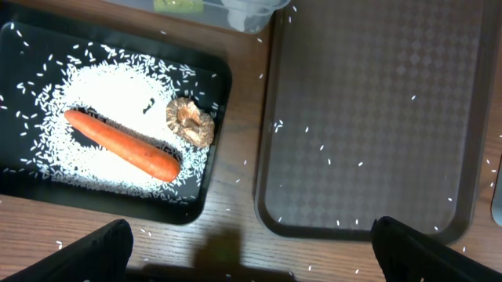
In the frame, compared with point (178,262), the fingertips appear higher.
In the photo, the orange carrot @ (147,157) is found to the left of the gripper.
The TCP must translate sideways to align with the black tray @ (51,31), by 22.5 cm to the left.
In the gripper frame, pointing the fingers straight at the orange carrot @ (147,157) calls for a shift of 11.4 cm to the left and 6.4 cm down.
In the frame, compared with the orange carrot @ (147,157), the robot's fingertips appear lower.
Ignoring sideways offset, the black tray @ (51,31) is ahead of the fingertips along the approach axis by 23.5 cm.
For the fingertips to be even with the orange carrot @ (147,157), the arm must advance 16.9 cm.
